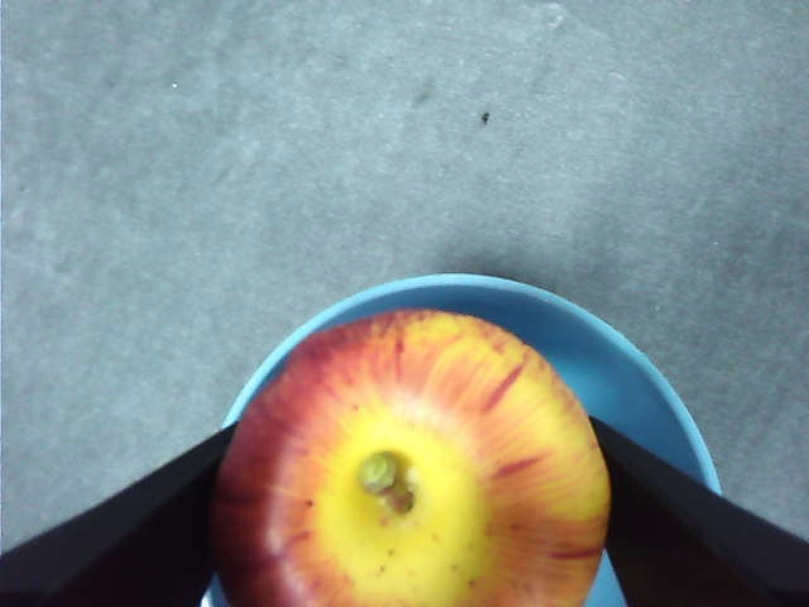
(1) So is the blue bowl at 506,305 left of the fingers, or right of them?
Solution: right
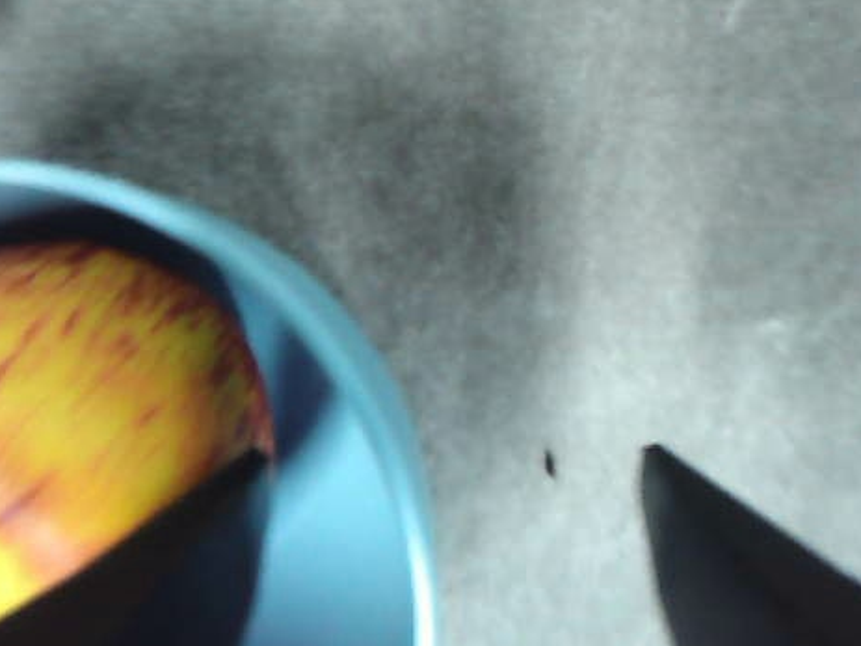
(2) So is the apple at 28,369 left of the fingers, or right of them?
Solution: left
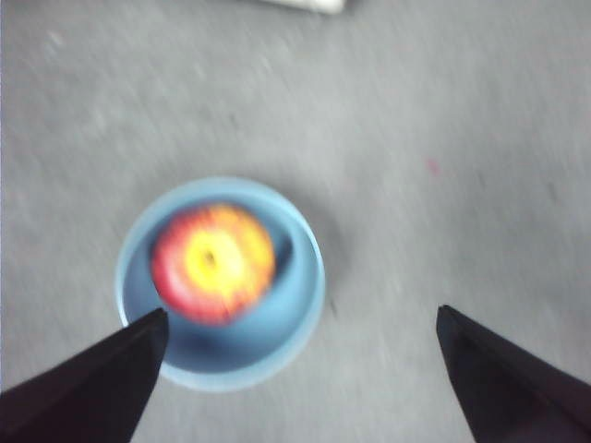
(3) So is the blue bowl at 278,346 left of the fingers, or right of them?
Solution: left
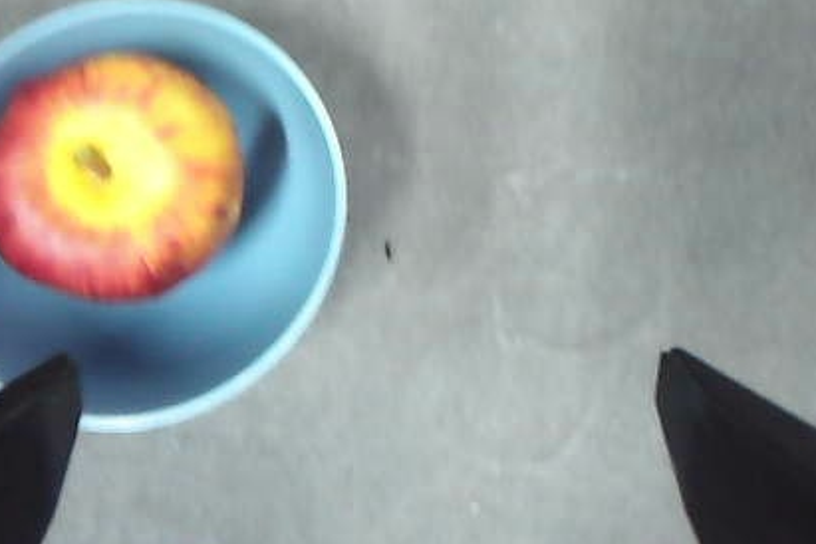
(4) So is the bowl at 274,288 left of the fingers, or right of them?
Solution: left
